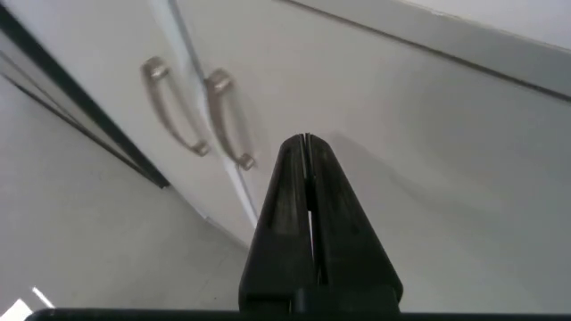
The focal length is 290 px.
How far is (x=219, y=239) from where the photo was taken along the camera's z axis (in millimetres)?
846

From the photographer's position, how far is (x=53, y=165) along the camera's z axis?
1.047 metres

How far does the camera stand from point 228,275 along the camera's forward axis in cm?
79.7

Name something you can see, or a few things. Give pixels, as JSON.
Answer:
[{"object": "handles", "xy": [219, 119]}]

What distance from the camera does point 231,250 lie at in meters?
0.825

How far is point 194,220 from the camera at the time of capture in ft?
2.888
